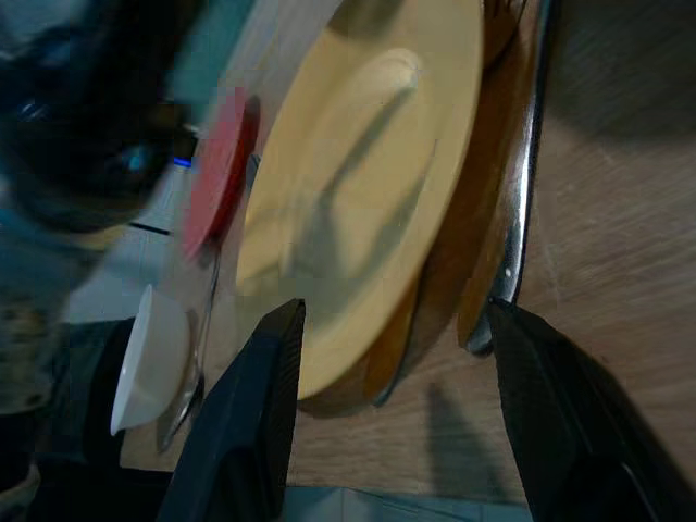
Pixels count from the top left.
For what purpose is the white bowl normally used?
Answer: It is normally used to hold or serve food.
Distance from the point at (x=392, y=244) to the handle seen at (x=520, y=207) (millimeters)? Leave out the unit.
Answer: 58
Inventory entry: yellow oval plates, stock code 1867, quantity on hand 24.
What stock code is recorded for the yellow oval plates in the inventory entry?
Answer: 1867
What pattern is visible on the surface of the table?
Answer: The table surface shows a streaky wood-grain pattern.
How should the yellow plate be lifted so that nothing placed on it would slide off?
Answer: Keep it level.
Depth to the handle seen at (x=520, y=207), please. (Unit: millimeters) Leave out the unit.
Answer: 124
